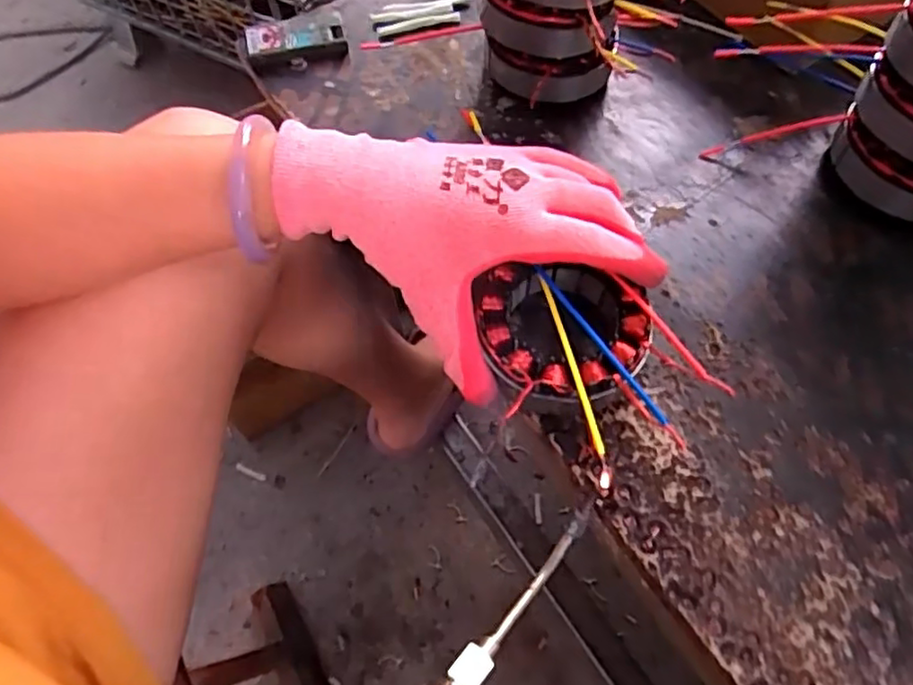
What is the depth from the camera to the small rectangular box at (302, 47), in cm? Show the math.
Edge pixels: (244, 51), (344, 34)
Actual span across the line of sight ≈ 7.1 cm
Span in the image = sqrt((344 - 244)^2 + (51 - 34)^2) = 101 px
Focal length ≈ 660 px
Depth = focal length * actual span / span in the image = 660 * 7.1 / 101 = 46.4 cm
